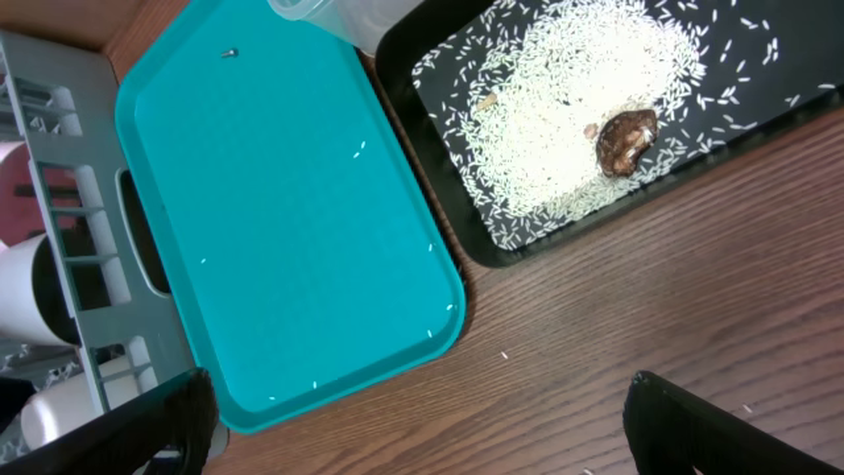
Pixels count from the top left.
Input: Along the approach direction, how far must the gripper still advance to reach the teal serving tray at [318, 285]? Roughly is fine.
Output: Approx. 26 cm.
Input: How much should the claw move across and up or down to aim at the black tray at [807, 21]? Roughly is fine.
Output: Move 21 cm right and 8 cm up to align with the black tray at [807, 21].
Input: Does the teal serving tray at [318, 285] appear on the left or right relative to the tool tip?
Output: Confirmed: left.
Input: how much further forward from the jaw tips to the black tray at [807, 21]
Roughly is fine.
Output: Still 19 cm.
